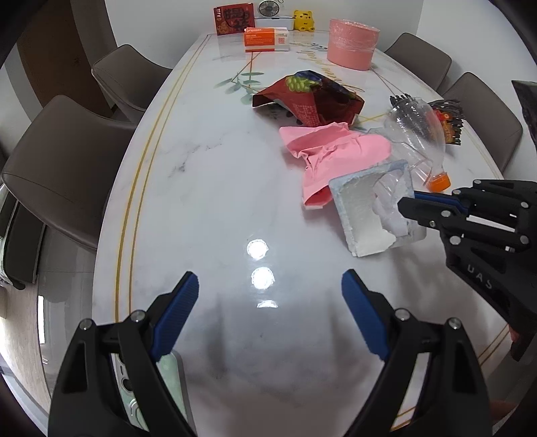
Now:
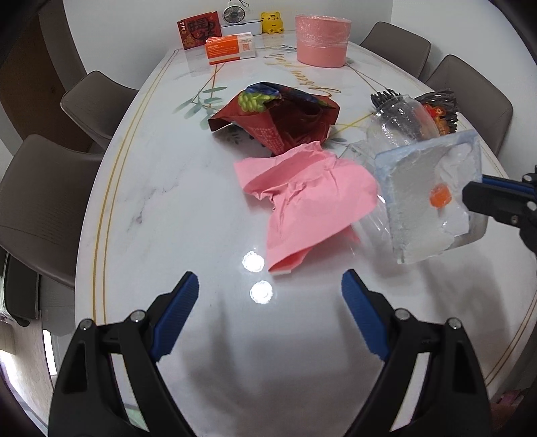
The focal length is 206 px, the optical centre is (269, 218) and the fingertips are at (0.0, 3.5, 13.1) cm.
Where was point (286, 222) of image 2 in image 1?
[319, 171]
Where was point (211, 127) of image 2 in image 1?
[254, 103]
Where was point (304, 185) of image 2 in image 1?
[336, 147]
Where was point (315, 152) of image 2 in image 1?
[344, 128]
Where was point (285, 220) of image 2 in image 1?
[318, 170]
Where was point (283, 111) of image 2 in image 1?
[319, 98]
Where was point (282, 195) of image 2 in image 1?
[316, 156]
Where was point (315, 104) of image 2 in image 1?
[345, 95]
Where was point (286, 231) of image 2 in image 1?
[320, 177]
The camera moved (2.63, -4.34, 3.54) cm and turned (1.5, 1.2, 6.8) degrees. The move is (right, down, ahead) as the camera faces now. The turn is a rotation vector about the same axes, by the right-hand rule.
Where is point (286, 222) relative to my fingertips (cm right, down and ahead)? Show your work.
In image 1: (319, 171)
Lens distortion: small
Without the rotation = (319, 171) rotated by (-1.5, -1.2, -6.8) degrees = (309, 172)
Shift in y = 172 - 222 = -50 px
Pixels from centre = 172 - 218 = -46 px
Depth = (focal length · move down - pixels from centre · move ahead) / shift = (206 · (-4.34) - (-46) · 3.54) / (-50) = (-894.04 - (-162.84)) / (-50) = -731.2 / (-50) = 14.6 cm
Right of the camera = (x - centre x) · depth / focal length = (286 - 269) · 14.6 / 206 = 1.2 cm
Down from the camera = (y - centre y) · depth / focal length = (222 - 218) · 14.6 / 206 = 0.3 cm
Offset = (right, down, depth) - fingertips = (1.2, 0.3, 14.6) - (0.0, 3.5, 13.1) = (1.2, -3.2, 1.5) cm
Between the fingers? no
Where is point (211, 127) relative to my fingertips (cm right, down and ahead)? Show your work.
In image 1: (254, 103)
Lens distortion: significant, but it mostly cancels in the depth
Without the rotation = (254, 103) rotated by (-1.5, -1.2, -6.8) degrees = (237, 112)
Shift in x = 237 - 211 = 26 px
Pixels from centre = 237 - 269 = -32 px
Depth = (focal length · move right - pixels from centre · move ahead) / shift = (206 · 2.63 - (-32) · 3.54) / 26 = (541.78 - (-113.28)) / 26 = 655.06 / 26 = 25.2 cm
Right of the camera ≈ -7.8 cm
Down from the camera ≈ -12.3 cm
Offset = (right, down, depth) - fingertips = (-7.8, -12.3, 25.2) - (0.0, 3.5, 13.1) = (-7.8, -15.8, 12.1) cm
Between the fingers? no
